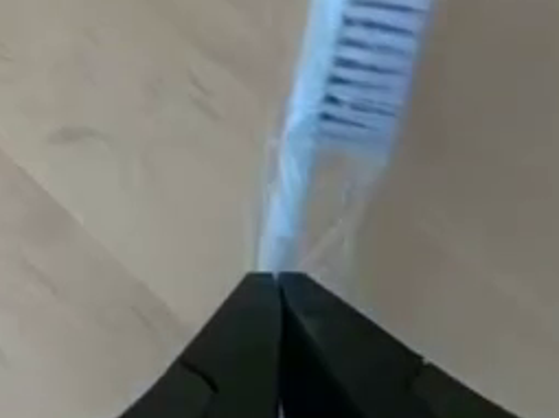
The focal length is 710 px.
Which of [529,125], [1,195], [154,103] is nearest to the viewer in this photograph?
[529,125]

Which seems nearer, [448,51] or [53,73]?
[448,51]

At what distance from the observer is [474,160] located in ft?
0.400

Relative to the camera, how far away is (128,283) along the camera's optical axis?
0.502 feet

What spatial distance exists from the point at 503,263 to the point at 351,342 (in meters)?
0.054

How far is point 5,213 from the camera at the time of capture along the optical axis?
0.523 ft

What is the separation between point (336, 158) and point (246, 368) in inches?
2.49

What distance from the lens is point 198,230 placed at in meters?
0.143

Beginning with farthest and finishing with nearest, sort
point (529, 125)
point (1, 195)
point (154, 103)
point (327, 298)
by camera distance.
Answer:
point (1, 195) → point (154, 103) → point (529, 125) → point (327, 298)

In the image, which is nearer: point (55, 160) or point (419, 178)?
point (419, 178)

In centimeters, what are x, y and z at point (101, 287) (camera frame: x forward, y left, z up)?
(15.6, 4.0, -1.8)

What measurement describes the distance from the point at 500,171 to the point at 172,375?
0.238 ft

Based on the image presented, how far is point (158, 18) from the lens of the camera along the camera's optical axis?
133 millimetres

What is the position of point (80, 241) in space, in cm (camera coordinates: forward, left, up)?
(15.4, 4.5, -0.7)

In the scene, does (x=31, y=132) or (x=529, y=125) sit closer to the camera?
(x=529, y=125)

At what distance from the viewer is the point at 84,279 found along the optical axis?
0.514 feet

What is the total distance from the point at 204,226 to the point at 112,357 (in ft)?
0.138

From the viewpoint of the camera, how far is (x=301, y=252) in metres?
0.135

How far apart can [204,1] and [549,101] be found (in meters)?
0.062

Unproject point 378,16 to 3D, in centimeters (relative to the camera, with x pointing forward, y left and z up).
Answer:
(11.7, -1.6, 3.2)

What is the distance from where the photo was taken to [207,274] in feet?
0.478

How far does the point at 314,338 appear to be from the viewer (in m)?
0.082
